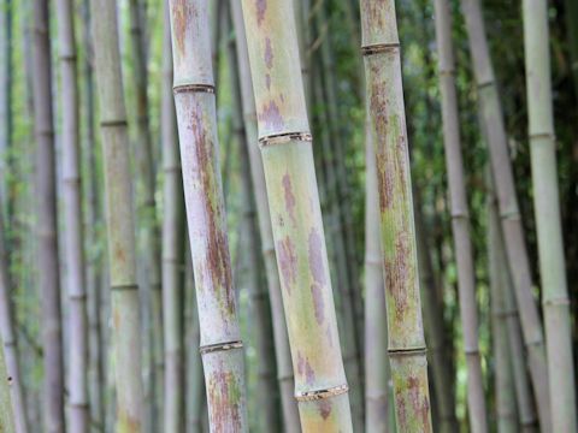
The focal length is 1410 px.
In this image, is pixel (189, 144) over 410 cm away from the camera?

no

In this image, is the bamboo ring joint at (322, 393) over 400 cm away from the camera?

no

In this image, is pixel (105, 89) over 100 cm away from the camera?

yes

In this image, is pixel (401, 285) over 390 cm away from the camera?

no

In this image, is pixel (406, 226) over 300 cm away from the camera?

no

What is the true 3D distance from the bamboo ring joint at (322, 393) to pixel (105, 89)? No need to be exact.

Looks like 88 cm.

